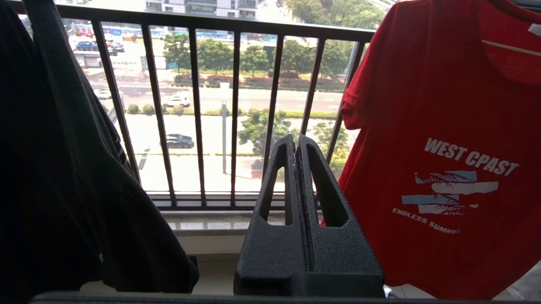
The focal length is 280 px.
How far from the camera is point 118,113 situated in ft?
3.261

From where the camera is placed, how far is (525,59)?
39.5 centimetres

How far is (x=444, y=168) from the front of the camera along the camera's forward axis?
1.674 ft

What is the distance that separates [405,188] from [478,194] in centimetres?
12.2

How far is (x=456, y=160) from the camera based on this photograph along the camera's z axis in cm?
49.3

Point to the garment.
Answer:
(444, 126)

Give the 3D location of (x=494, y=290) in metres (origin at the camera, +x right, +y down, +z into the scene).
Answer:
(0.453, 0.274, 0.555)

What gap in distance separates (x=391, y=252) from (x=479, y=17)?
49.5cm

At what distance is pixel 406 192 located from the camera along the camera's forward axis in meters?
0.566

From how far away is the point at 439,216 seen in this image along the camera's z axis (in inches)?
21.83

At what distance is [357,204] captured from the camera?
2.084ft

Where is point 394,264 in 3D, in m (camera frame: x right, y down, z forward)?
(0.297, 0.264, 0.657)

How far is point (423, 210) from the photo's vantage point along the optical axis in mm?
565

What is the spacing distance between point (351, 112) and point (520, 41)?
10.36 inches
